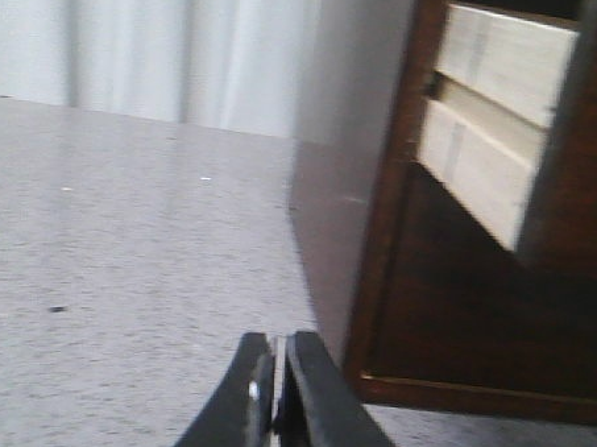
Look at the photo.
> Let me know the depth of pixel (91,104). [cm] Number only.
76.5
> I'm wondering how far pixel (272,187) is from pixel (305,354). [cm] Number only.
49.4
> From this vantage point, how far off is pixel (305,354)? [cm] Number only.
10.2
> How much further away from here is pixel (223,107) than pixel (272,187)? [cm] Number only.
19.3
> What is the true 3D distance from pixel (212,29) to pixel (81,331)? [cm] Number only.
51.4
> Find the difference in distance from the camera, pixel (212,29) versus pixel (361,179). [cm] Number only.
46.4
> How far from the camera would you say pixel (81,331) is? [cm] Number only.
32.2
